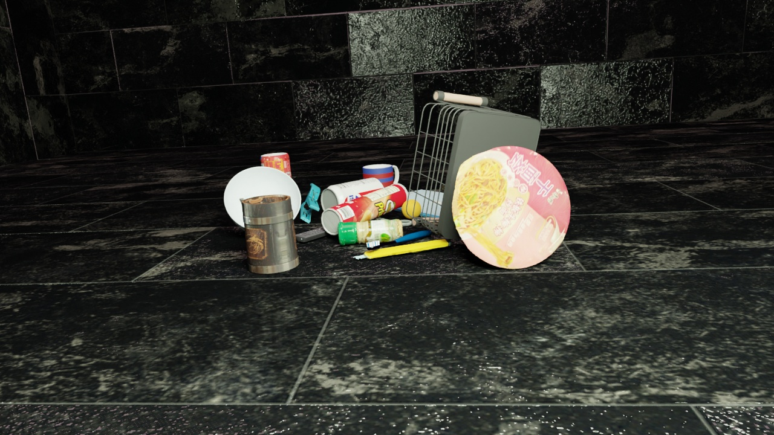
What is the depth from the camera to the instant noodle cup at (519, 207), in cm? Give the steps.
Opposite edges: (511, 146), (511, 269)
Physical size parallel to the image plane ≈ 18.5 cm
Size in pixels = 269 - 146 = 123 px
Focal length ≈ 550 px
Depth = focal length × physical size / size in pixels = 550 × 18.5 / 123 = 82.7 cm
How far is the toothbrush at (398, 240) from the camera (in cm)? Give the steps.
Opposite edges: (366, 246), (431, 232)
Physical size parallel to the image plane ≈ 11.1 cm
Size in pixels = √((431 - 366)² + (246 - 232)²) = 66 px
Depth = focal length × physical size / size in pixels = 550 × 11.1 / 66 = 92.5 cm
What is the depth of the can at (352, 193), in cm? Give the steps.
Opposite edges: (320, 203), (379, 180)
Physical size parallel to the image plane ≈ 13.8 cm
Size in pixels = √((379 - 320)² + (203 - 180)²) = 63 px
Depth = focal length × physical size / size in pixels = 550 × 13.8 / 63 = 120.5 cm
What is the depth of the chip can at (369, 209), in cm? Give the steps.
Opposite edges: (322, 225), (408, 193)
Physical size parallel to the image plane ≈ 17.8 cm
Size in pixels = √((408 - 322)² + (225 - 193)²) = 92 px
Depth = focal length × physical size / size in pixels = 550 × 17.8 / 92 = 106.4 cm
